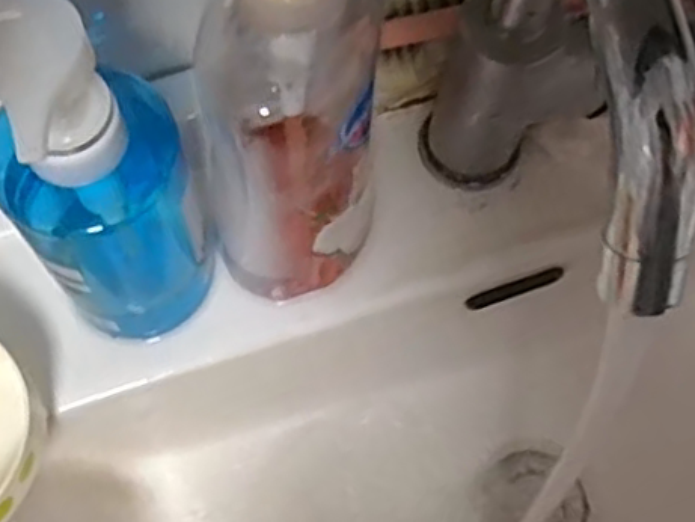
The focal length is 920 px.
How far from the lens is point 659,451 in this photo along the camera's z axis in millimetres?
535

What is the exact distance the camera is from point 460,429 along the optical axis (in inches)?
21.67

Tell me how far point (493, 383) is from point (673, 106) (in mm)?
324

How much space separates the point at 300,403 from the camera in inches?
21.21

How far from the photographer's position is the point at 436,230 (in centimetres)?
45.2

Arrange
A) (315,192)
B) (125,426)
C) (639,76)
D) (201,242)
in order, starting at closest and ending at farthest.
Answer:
(639,76)
(315,192)
(201,242)
(125,426)

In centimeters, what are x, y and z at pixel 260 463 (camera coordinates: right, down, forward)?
(-5.1, 11.6, 52.2)

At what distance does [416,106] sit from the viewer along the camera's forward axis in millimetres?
463

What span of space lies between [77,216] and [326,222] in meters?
0.098

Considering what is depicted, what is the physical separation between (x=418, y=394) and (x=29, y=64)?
0.354 metres

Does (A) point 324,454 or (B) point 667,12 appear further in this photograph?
(A) point 324,454

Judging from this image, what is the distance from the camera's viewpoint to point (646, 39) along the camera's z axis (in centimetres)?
24.7

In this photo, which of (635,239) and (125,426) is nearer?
(635,239)

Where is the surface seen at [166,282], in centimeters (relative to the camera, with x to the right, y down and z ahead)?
(-7.8, 0.9, 38.9)

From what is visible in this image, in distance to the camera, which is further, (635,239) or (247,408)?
(247,408)

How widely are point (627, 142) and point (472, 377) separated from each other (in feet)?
1.039

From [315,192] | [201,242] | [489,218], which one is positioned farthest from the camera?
[489,218]

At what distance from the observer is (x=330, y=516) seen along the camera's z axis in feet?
1.704

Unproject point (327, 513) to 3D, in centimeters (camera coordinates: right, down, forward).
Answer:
(-1.2, 14.3, 51.9)

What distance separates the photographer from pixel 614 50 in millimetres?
249

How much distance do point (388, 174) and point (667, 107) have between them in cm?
21.8

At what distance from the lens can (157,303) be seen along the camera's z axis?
15.62 inches

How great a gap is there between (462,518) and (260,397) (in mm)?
135
